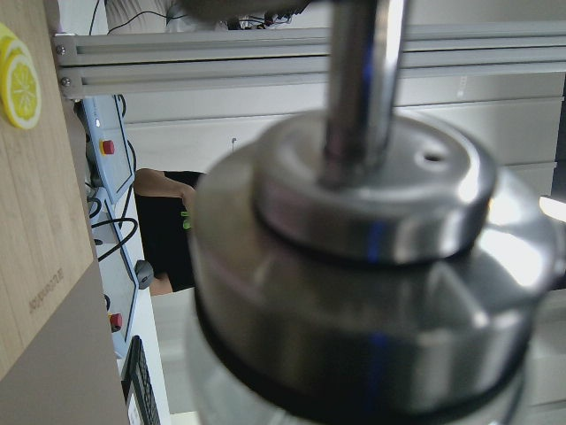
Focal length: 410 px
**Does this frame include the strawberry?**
No.

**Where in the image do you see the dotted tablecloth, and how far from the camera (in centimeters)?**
No dotted tablecloth in view.

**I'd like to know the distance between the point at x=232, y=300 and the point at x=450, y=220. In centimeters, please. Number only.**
8.6

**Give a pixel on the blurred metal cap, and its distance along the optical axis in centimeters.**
x=371, y=265, 14.8 centimetres

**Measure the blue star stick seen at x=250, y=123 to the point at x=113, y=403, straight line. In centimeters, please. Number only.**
Blue star stick not visible.

